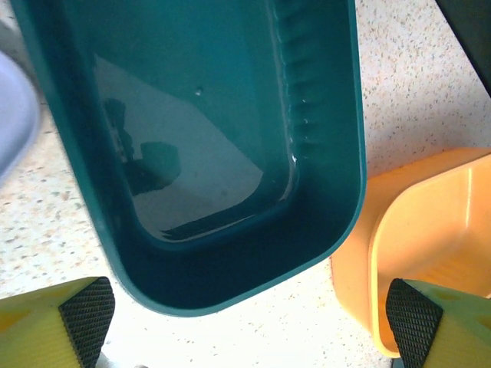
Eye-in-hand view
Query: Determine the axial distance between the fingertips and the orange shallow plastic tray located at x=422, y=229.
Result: ~0.222 m
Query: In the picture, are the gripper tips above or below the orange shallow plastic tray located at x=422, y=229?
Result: below
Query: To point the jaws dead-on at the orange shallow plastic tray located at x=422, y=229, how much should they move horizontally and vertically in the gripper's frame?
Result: 0.202 m right, 0.134 m down
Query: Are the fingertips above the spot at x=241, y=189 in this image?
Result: no
